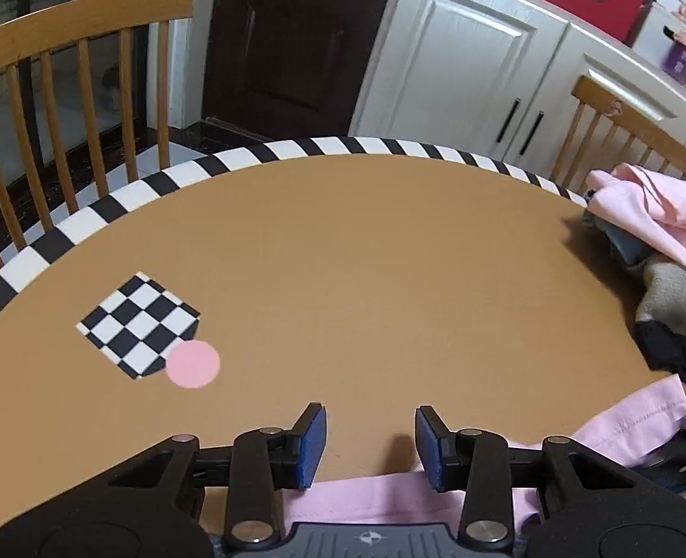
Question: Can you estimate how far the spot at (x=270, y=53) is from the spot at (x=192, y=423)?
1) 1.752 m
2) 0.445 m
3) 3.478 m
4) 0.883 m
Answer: 1

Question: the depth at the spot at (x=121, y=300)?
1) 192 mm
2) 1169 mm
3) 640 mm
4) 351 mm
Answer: 1

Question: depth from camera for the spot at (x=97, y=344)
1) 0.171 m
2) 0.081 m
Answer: 1

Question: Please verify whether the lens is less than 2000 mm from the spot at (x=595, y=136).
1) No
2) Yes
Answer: 2

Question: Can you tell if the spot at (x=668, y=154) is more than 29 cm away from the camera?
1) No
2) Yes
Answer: 2

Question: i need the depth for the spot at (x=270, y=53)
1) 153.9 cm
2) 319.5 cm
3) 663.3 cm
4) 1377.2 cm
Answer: 1

